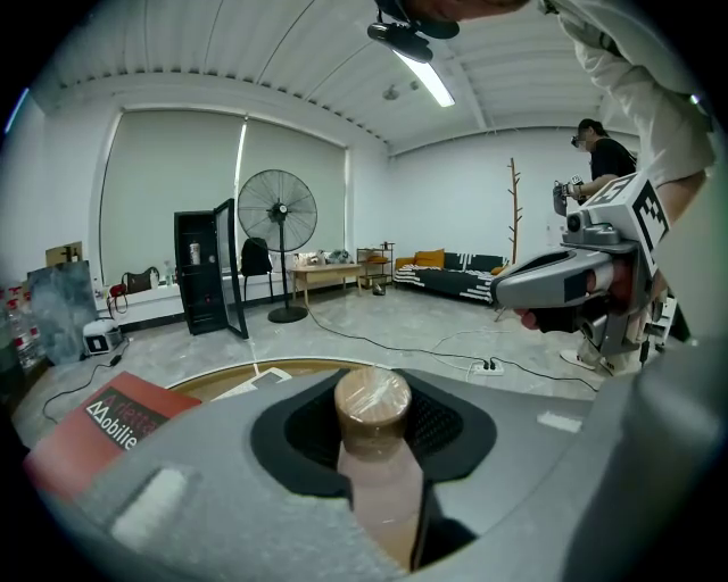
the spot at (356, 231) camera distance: 111.8 in
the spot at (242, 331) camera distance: 43.9 in
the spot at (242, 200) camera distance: 44.8 in
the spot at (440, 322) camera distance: 62.3 in
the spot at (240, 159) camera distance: 61.8 in
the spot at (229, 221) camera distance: 36.8 in
